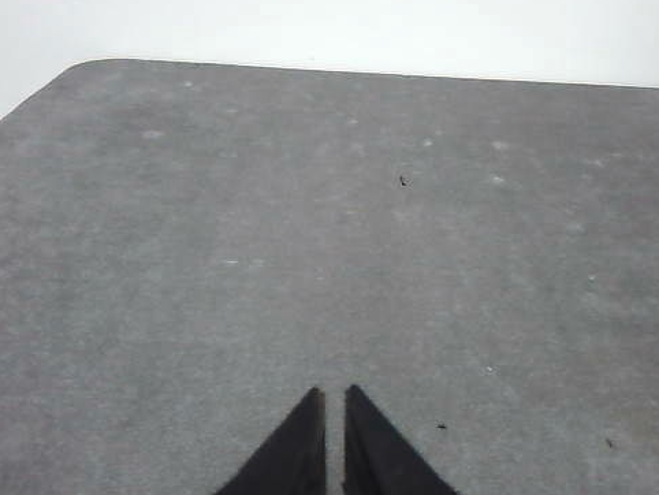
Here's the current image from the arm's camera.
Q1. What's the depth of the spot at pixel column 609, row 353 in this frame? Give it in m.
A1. 0.322m

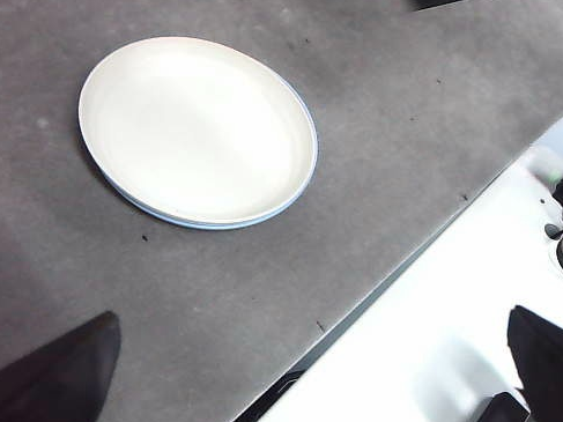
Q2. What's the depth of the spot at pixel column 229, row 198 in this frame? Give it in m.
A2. 0.463m

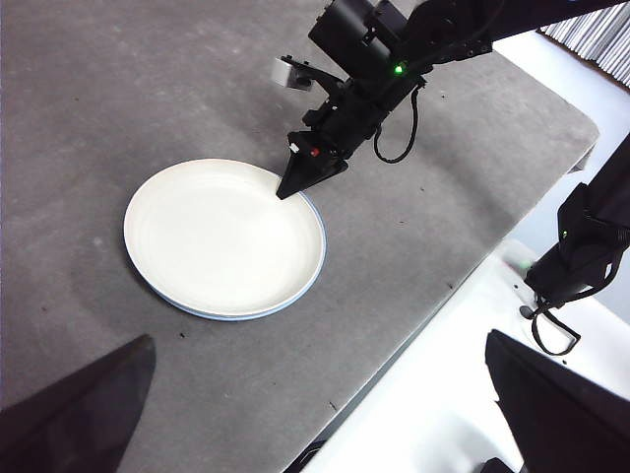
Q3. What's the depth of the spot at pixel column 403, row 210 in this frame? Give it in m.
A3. 0.615m

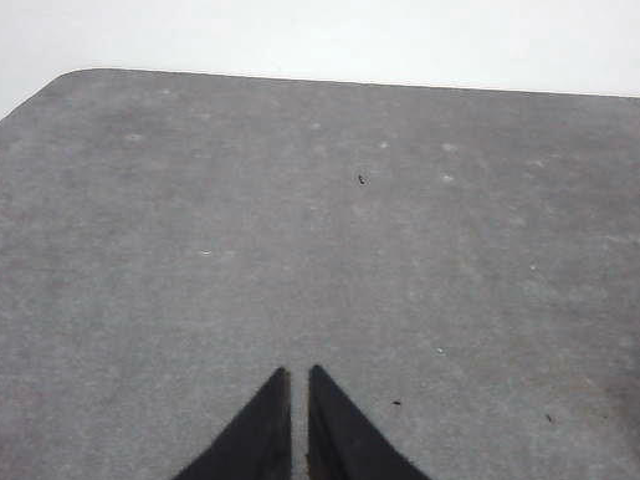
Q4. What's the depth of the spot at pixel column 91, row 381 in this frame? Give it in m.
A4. 0.274m

